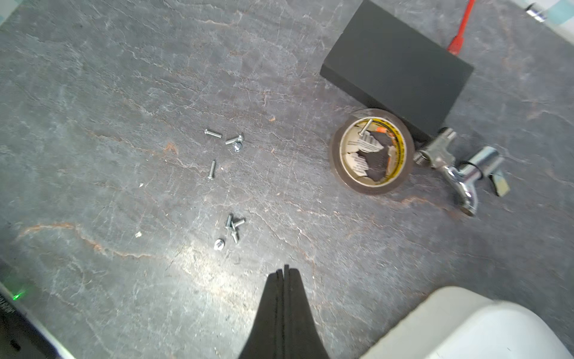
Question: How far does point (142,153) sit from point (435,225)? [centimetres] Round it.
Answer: roughly 39 cm

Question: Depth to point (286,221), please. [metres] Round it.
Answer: Depth: 0.26 m.

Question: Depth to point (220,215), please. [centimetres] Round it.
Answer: 26 cm from the camera.

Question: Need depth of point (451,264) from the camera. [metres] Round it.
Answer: The camera is 0.25 m from point (451,264).

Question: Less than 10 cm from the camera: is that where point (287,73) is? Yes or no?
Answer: no

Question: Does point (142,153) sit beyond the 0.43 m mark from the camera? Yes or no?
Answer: no

